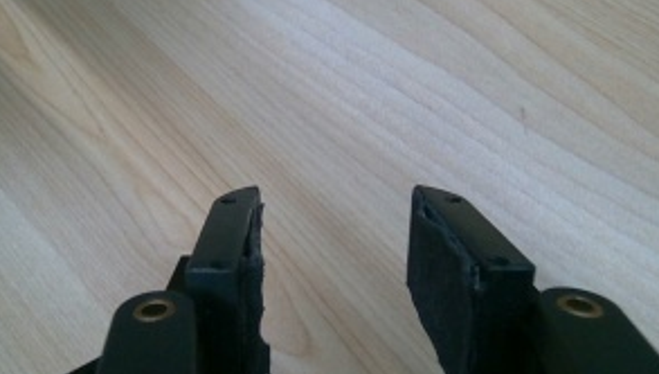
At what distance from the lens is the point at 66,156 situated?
6.64 inches

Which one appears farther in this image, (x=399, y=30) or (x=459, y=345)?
(x=399, y=30)

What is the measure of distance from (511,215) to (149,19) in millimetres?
149

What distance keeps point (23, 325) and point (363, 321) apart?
110 mm

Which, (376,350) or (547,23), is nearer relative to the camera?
(376,350)

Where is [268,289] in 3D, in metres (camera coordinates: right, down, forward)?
(-0.019, 0.032, 0.153)

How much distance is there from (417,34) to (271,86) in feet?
0.181

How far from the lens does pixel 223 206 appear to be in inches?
3.68

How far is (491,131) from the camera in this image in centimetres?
16.5

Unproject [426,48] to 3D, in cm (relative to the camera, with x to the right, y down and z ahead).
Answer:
(3.4, -4.9, 17.5)

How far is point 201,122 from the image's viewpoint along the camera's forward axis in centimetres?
17.1

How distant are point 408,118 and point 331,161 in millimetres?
30

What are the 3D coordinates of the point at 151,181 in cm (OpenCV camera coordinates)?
(-6.1, -0.2, 16.4)

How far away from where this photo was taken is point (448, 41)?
0.176 m

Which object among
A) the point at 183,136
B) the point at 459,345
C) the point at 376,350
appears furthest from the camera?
the point at 183,136

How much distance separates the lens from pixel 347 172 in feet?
0.535

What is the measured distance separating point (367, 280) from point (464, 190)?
0.042 m

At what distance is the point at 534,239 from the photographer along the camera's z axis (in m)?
0.154

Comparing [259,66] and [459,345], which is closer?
[459,345]

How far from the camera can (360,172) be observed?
16.3 centimetres

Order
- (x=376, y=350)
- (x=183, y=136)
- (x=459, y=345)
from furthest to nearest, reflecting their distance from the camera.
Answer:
(x=183, y=136) → (x=376, y=350) → (x=459, y=345)

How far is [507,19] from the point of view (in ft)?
0.582

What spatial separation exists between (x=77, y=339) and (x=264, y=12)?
0.430 ft
